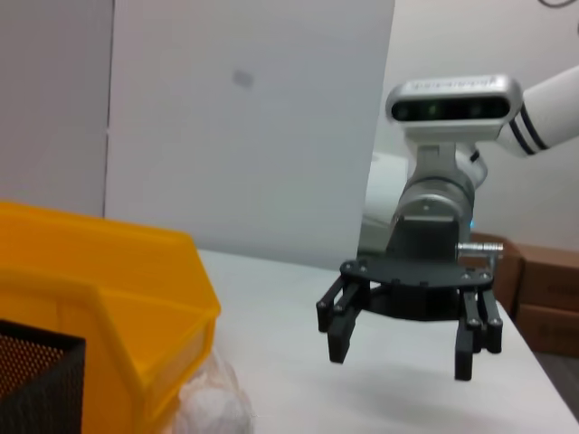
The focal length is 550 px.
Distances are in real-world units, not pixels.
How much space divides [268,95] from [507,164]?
2.310 metres

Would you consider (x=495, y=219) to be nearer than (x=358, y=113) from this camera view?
No

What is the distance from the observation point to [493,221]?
2879 mm

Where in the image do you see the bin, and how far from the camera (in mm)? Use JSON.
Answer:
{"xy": [118, 299], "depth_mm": 476}

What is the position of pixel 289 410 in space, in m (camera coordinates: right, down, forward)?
(0.005, 0.152, 0.441)

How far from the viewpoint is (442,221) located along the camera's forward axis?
1.337 feet

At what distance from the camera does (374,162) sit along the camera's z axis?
276.1cm

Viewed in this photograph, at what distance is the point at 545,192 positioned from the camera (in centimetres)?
283.3

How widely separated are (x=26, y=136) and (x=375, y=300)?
0.482 meters

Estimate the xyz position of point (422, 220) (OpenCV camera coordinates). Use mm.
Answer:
(104, 0, 412)

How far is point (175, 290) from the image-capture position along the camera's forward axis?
466mm

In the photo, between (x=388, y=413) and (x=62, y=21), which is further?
(x=62, y=21)

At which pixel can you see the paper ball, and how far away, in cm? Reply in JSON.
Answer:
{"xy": [213, 408], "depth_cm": 37.2}

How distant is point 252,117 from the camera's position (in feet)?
2.719

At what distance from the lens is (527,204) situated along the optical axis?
2.851m

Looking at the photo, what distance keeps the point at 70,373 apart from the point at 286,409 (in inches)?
8.51

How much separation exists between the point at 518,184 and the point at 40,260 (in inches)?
108.17

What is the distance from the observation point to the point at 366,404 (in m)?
0.463

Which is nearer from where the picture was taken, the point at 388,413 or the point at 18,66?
the point at 388,413
